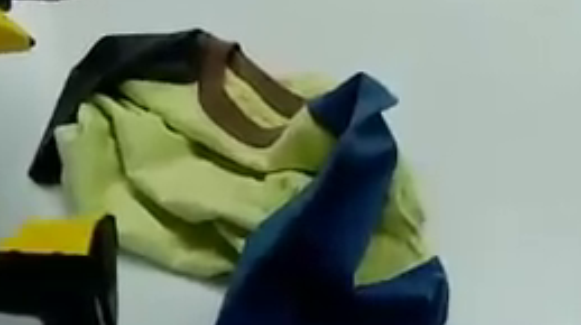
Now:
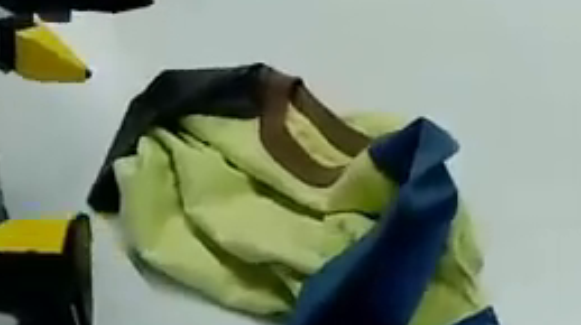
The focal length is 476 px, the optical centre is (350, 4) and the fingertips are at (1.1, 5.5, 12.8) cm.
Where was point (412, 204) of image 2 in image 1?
[352, 150]
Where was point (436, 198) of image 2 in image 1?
[375, 149]
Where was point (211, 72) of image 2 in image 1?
[151, 37]
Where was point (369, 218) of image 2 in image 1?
[308, 175]
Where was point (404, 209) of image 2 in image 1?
[344, 157]
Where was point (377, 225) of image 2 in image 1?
[317, 179]
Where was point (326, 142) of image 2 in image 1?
[264, 104]
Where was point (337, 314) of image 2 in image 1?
[280, 265]
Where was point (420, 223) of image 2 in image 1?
[360, 173]
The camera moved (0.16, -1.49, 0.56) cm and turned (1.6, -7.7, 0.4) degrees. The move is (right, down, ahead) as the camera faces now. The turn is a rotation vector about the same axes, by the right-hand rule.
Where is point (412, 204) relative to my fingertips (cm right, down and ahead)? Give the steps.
In image 1: (352, 150)
Lens distortion: too large to triangulate
Depth ≈ 17.6 cm
Right of the camera ≈ 2.4 cm
Down from the camera ≈ 7.9 cm
Offset = (right, down, depth) − fingertips = (2.4, 7.9, 17.6) − (1.1, 5.5, 12.8) = (1.3, 2.4, 4.8) cm
Would closing now pinch that exact spot? no
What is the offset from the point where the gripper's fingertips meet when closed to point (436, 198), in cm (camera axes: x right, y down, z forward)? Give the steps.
In image 1: (375, 149)
Lens distortion: too large to triangulate
Depth ≈ 19.5 cm
Right of the camera ≈ 3.8 cm
Down from the camera ≈ 8.6 cm
Offset = (right, down, depth) − fingertips = (3.8, 8.6, 19.5) − (1.1, 5.5, 12.8) = (2.7, 3.1, 6.7) cm
Would closing now pinch that exact spot? no
